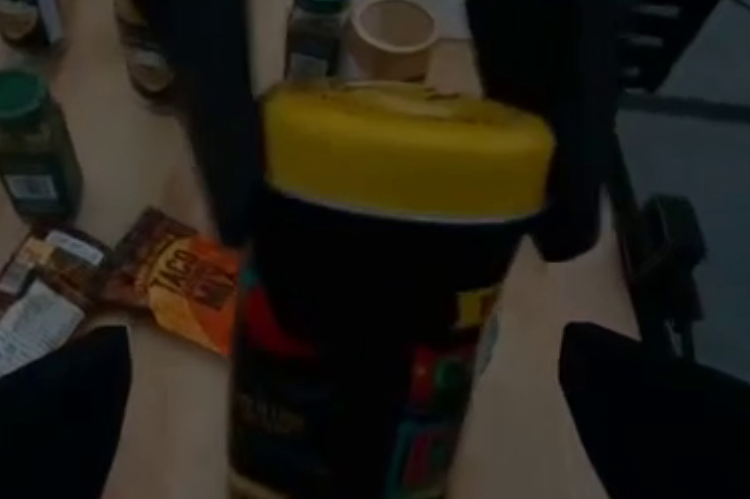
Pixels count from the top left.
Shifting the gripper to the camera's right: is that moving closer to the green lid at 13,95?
no

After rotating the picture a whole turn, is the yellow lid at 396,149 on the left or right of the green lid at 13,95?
right

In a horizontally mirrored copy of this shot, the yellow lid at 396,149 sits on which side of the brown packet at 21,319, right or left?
left

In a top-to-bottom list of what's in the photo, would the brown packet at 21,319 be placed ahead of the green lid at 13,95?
no

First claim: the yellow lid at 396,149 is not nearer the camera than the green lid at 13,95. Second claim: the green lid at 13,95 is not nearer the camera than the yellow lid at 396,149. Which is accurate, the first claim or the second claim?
the second claim

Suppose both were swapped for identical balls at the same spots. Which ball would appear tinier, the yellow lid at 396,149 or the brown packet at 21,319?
the brown packet

